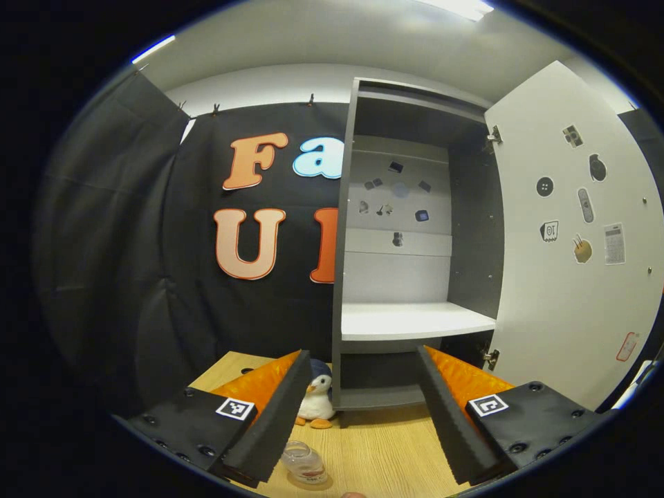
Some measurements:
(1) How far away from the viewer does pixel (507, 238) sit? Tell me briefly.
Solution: Close to 0.347 metres.
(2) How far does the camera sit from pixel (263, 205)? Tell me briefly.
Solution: Depth: 0.806 metres.
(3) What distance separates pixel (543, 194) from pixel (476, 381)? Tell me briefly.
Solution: 0.381 metres or so.
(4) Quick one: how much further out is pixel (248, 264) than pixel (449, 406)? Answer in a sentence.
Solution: It's 0.723 metres deeper.
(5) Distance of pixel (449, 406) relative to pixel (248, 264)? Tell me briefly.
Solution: approx 0.809 metres
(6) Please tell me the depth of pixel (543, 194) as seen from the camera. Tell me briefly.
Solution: About 0.238 metres.
